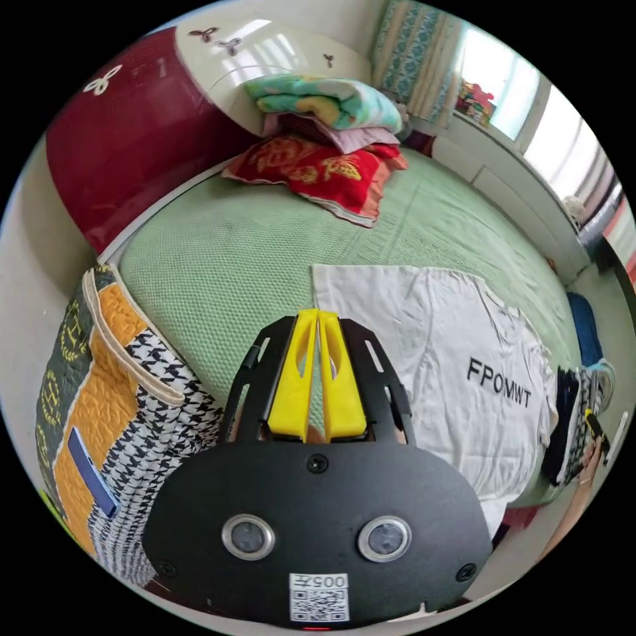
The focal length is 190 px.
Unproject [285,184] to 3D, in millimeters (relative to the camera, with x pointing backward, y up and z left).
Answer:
(-417, 374, 96)

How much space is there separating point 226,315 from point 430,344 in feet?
1.084

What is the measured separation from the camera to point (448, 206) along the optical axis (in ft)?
1.763

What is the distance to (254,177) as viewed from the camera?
1.324 feet

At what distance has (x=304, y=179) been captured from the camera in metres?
0.380

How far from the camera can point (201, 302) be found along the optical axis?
0.252 meters

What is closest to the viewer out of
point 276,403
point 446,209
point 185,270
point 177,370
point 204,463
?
point 204,463

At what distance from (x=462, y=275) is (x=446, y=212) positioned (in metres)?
0.327

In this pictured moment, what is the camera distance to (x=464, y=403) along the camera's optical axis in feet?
0.839

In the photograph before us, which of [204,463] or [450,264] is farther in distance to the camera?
[450,264]

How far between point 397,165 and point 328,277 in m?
0.528

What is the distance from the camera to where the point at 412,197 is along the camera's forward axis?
0.506 m

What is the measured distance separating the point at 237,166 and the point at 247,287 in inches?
16.21

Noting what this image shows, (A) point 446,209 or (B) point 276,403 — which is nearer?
(B) point 276,403

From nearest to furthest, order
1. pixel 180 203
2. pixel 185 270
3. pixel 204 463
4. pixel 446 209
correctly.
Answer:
pixel 204 463, pixel 185 270, pixel 180 203, pixel 446 209

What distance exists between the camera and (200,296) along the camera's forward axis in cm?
25.5

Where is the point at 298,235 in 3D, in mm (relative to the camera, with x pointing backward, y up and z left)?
(-341, 172, 45)

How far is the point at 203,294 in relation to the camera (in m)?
0.257

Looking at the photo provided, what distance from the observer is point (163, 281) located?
0.255 metres

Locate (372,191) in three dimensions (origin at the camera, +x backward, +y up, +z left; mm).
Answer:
(-410, 347, -135)

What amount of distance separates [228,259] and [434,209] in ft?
2.148

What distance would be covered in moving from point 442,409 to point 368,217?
1.430ft

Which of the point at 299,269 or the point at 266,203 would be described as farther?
the point at 266,203
